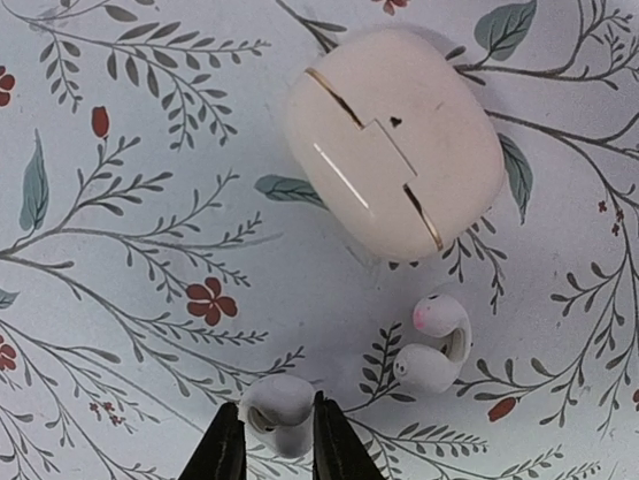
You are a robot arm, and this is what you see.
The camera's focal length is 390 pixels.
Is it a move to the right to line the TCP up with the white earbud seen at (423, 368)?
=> yes
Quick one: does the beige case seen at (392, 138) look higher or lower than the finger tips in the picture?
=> The beige case seen at (392, 138) is higher in the picture.
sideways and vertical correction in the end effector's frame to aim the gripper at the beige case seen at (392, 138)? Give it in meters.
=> It's 0.024 meters right and 0.068 meters up.
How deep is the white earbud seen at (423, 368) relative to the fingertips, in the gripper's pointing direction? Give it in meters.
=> Roughly 0.006 meters ahead of the tips.
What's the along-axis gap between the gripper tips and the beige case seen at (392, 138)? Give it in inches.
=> Around 0.6 inches to go.
